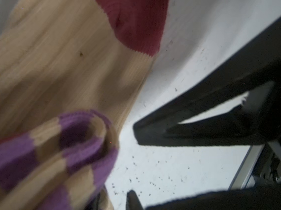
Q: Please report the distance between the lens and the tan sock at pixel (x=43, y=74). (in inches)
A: 2.8
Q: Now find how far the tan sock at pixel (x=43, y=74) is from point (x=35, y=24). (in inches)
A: 0.8
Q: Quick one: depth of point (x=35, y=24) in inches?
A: 2.6
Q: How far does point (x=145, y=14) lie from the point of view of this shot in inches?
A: 4.0
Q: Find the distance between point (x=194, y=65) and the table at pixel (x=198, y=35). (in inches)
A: 0.9
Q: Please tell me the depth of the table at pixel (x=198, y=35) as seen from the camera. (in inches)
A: 6.1
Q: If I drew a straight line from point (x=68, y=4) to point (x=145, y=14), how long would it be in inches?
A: 1.8
